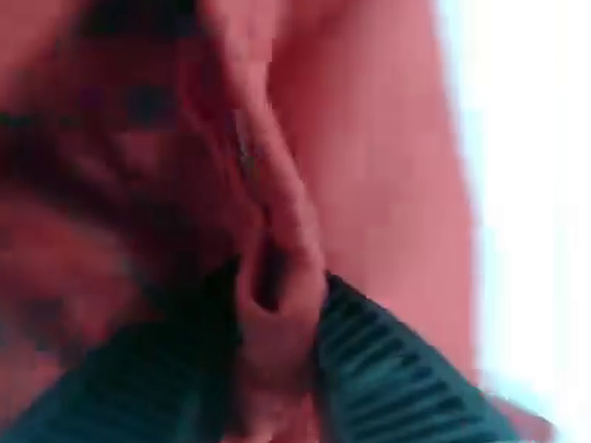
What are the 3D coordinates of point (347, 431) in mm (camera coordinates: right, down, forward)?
(7, 27, 89)

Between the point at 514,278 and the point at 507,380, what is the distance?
0.028 m

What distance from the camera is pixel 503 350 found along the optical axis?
17.2 cm

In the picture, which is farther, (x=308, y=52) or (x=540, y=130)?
(x=540, y=130)

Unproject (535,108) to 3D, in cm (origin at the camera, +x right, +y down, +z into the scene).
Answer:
(5.6, -2.7, 15.4)

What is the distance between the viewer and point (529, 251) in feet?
0.542

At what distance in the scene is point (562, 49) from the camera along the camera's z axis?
0.151 m

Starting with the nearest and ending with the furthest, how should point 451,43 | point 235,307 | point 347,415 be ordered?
point 347,415
point 235,307
point 451,43

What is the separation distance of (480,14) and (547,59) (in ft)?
0.064

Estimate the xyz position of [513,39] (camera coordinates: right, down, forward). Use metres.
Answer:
(0.050, -0.042, 0.149)

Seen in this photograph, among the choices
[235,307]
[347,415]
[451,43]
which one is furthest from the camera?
[451,43]

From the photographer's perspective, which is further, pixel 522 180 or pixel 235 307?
pixel 522 180

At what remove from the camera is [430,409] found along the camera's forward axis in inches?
3.59

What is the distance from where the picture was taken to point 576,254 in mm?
167

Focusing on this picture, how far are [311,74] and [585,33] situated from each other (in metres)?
0.069

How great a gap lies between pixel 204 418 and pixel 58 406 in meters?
0.021

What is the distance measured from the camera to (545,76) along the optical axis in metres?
0.152

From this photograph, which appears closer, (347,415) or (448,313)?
(347,415)

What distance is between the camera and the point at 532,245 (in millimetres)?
165

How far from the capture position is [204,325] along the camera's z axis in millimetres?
112

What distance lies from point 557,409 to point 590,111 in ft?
0.260

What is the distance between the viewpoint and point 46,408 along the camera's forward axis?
0.091m
